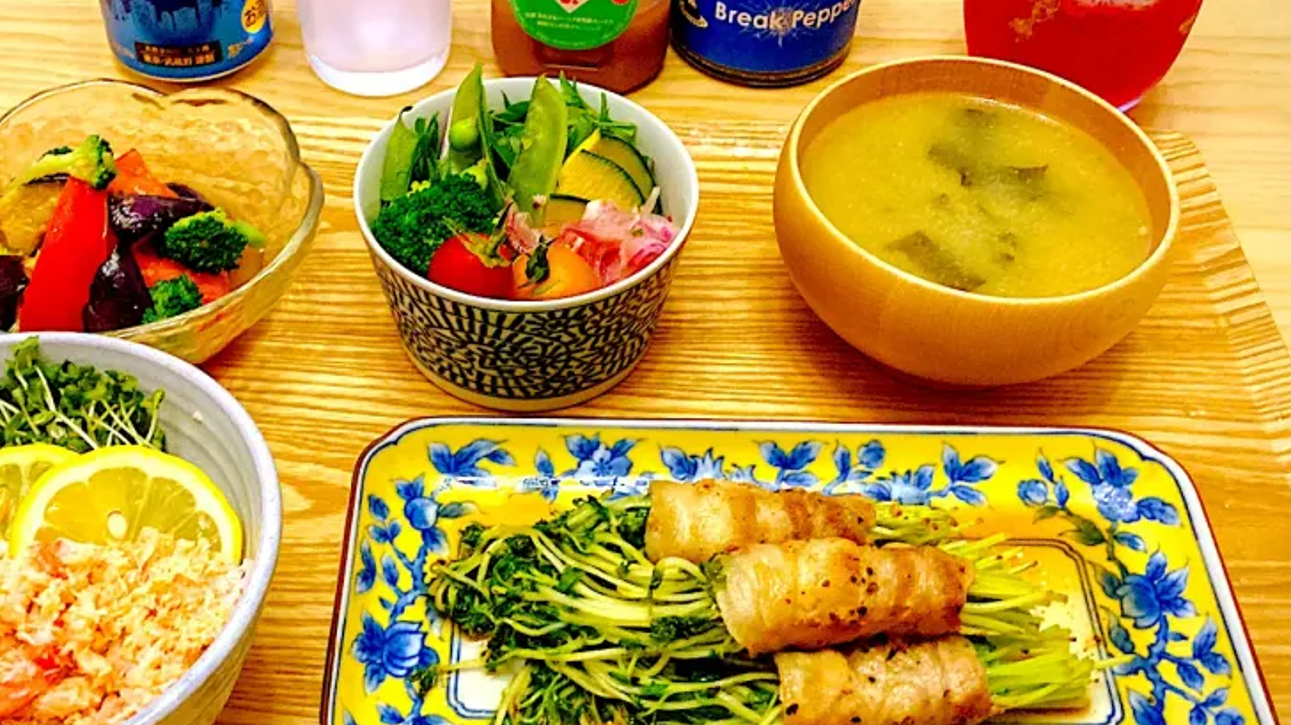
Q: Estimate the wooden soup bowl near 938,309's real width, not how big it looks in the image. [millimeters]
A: about 109 millimeters
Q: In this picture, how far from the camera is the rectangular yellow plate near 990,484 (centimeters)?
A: about 57.0 centimeters
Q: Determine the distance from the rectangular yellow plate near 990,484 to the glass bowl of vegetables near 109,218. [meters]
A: about 0.262 meters
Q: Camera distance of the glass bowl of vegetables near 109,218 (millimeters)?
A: about 600 millimeters
